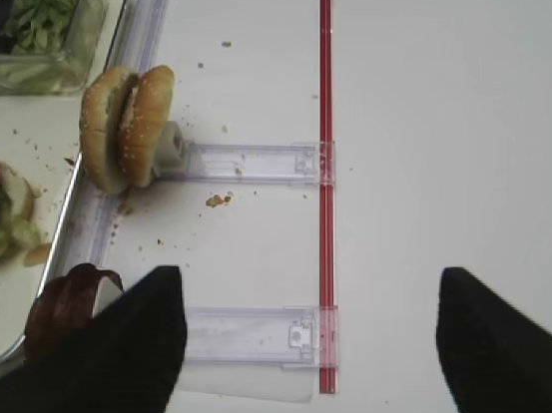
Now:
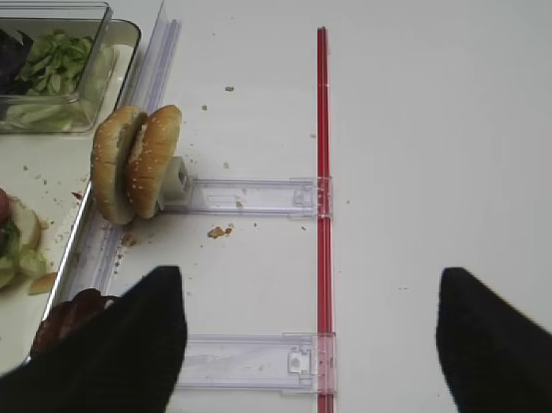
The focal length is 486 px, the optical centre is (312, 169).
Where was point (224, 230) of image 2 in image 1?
[222, 199]
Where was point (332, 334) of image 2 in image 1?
[334, 308]
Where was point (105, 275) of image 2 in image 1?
[101, 246]
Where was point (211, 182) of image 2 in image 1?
[208, 147]
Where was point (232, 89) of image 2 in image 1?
[228, 44]
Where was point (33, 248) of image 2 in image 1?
[26, 218]
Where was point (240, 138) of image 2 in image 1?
[238, 99]
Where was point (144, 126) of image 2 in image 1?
[134, 89]
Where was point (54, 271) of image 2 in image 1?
[49, 242]
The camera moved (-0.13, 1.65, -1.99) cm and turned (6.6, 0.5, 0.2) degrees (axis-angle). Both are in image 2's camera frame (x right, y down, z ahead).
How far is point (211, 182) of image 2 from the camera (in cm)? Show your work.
In image 1: (208, 147)
Lens distortion: small
With the camera's turn undone = (208, 147) rotated by (-6.6, -0.5, -0.2) degrees = (203, 203)
Parallax in y = 203 - 182 = 21 px
Pixels from centre = 203 - 169 = 34 px
Depth = (focal length * move down - pixels from centre * move ahead) / parallax = (486 * 1.65 - 34 * (-1.99)) / 21 = (801.9 - (-67.66)) / 21 = 869.56 / 21 = 41.4 cm
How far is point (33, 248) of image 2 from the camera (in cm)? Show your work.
In image 1: (26, 218)
Lens distortion: small
With the camera's turn undone = (26, 218) rotated by (-6.6, -0.5, -0.2) degrees = (15, 277)
Parallax in y = 277 - 248 = 29 px
Pixels from centre = 277 - 169 = 108 px
Depth = (focal length * move down - pixels from centre * move ahead) / parallax = (486 * 1.65 - 108 * (-1.99)) / 29 = (801.9 - (-214.92)) / 29 = 1016.82 / 29 = 35.1 cm
